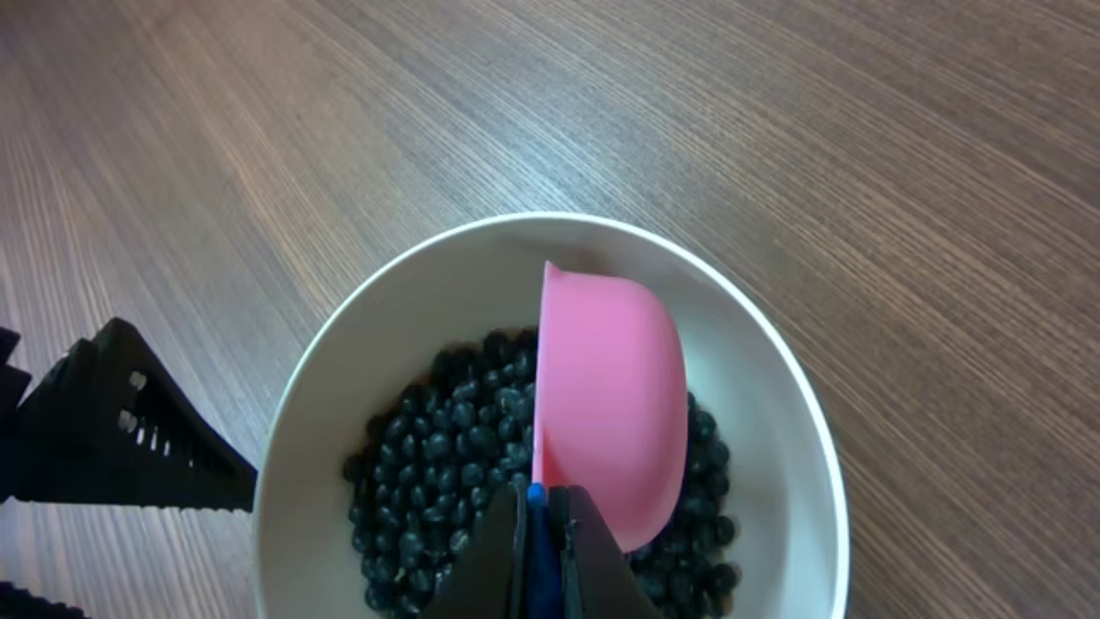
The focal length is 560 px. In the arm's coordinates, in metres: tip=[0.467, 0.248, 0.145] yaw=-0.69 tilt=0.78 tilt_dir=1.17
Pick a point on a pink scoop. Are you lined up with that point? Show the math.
Pink scoop: pixel (612, 384)
Spot straight below the gripper: (543, 512)
Gap right in the image ~ 0.009 m
Gap up in the image ~ 0.025 m
Image right, in the arm's axes = (cos(yaw), sin(yaw)) = (cos(-0.69), sin(-0.69)) = (0.771, -0.637)
Image up, in the arm's axes = (-sin(yaw), cos(yaw)) = (0.637, 0.771)
Move = gap right * image right + gap up * image up = 0.009 * (0.771, -0.637) + 0.025 * (0.637, 0.771) = (0.023, 0.014) m
Target = tip + move = (0.467, 0.248) + (0.023, 0.014) = (0.490, 0.262) m
Distance to move = sqrt(0.023**2 + 0.014**2) = 0.027 m
Lined up (within 0.02 m)? 0.027 >= 0.02, so no
